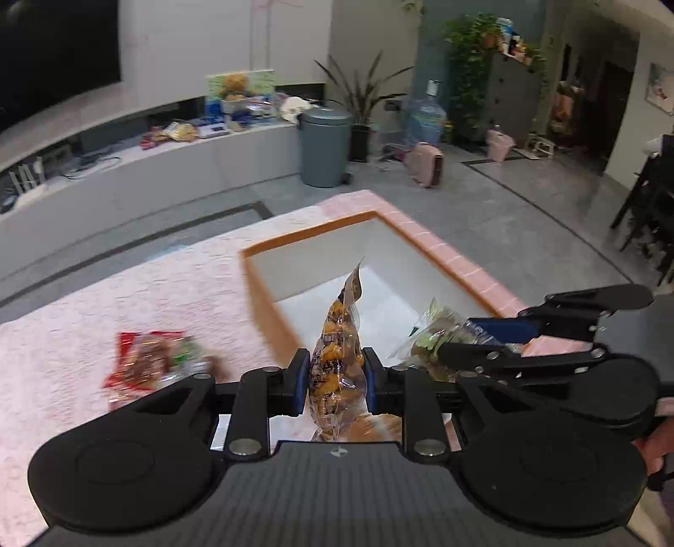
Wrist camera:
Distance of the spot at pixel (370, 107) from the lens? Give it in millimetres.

1733 millimetres.

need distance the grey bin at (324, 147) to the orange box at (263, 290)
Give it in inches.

52.5 inches.

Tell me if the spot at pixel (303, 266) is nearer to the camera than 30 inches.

Yes.

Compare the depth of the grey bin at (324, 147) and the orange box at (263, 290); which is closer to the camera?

The orange box.

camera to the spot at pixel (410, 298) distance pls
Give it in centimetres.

45.7 centimetres.

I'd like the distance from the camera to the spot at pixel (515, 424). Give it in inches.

2.4 inches.

